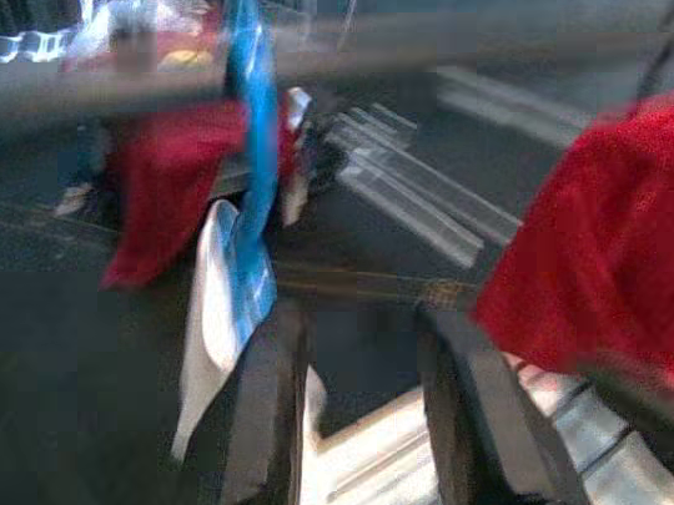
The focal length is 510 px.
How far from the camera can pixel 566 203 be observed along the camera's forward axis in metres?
0.510

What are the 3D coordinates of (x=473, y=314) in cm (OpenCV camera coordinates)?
(16.9, 7.7, 63.1)

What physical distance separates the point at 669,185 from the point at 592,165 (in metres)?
0.066

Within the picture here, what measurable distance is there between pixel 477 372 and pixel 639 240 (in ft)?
1.647

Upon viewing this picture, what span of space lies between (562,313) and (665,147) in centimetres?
19.6

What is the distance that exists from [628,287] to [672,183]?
0.114 m

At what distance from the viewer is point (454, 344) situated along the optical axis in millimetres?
85

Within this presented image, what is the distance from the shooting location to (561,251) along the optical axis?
1.731 ft

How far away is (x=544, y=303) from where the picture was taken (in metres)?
0.565

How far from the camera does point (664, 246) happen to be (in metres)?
0.493

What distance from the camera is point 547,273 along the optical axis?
0.546 metres

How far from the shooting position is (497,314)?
0.610 m

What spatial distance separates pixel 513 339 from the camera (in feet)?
2.016

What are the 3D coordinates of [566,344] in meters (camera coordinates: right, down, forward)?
(0.260, 0.105, 0.581)

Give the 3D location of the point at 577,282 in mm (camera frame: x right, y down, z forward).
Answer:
(252, 31, 536)

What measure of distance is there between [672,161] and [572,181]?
0.268 feet

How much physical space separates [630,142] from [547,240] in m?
0.118

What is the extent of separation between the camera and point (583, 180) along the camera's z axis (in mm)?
498
